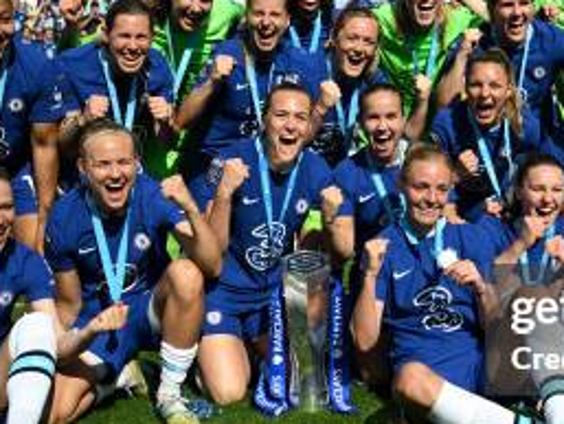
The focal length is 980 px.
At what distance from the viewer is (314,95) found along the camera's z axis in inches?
221

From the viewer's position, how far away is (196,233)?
4721mm

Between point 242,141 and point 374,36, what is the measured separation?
3.20 feet

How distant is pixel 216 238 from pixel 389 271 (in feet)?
3.02

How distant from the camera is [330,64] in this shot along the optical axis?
19.1 feet

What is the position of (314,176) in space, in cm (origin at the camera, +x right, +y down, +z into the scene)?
(17, -19, 514)

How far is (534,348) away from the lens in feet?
13.7

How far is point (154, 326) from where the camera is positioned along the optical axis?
5011mm

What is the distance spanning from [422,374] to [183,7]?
9.05 ft

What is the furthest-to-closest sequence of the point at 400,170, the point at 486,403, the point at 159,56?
the point at 159,56 → the point at 400,170 → the point at 486,403

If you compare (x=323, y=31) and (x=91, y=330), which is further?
(x=323, y=31)

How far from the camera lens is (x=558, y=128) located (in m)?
5.47

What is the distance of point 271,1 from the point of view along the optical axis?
549cm

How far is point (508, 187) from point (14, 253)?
2573mm

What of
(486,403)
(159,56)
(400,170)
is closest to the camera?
(486,403)

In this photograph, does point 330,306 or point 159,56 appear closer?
point 330,306

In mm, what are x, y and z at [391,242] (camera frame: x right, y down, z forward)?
(509, 142, 4504)

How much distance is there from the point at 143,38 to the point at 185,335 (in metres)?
1.68

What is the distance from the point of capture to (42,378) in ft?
13.3

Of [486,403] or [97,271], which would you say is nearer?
[486,403]

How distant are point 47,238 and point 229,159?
96cm

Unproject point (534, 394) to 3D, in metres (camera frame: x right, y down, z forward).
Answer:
(1.11, 0.80, 4.24)

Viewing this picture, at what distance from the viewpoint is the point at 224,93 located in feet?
18.7
